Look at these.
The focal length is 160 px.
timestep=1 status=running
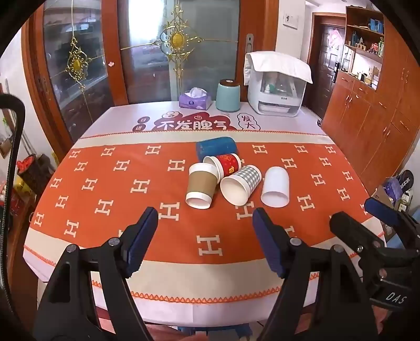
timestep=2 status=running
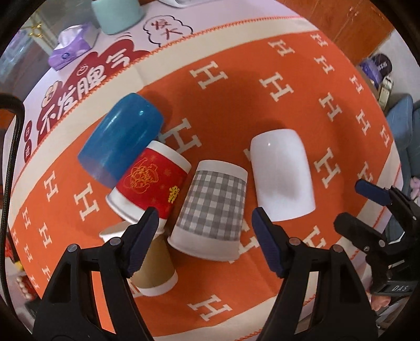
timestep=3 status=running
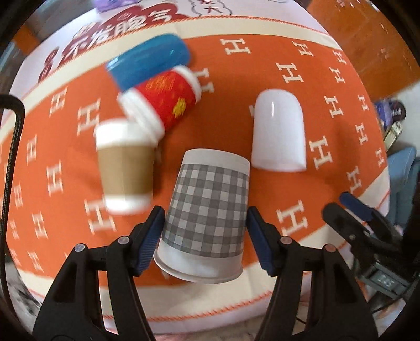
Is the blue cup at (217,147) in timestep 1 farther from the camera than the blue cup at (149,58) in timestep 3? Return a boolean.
true
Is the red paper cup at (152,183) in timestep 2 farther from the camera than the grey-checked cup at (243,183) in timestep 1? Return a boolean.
false
